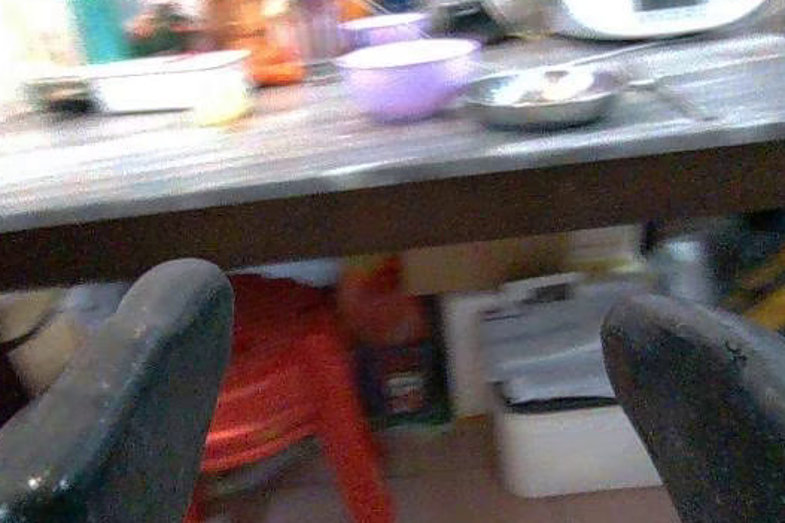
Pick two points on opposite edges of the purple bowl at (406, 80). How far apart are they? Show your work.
Real size ≈ 12.6 cm
Edge pixels: (347, 87), (473, 74)
Size in pixels = √((473 − 347)² + (87 − 74)²) = 127 px
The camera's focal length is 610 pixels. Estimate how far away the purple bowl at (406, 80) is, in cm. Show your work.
Distance from the camera = focal length × real size / size in pixels = 610 × 12.6 / 127 = 60.5 cm
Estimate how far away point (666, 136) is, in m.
0.482
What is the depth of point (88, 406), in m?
0.062
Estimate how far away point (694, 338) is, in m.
0.080
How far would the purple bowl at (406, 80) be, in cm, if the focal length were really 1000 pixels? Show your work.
Distance from the camera = focal length × real size / size in pixels = 1000 × 12.6 / 127 = 99.2 cm
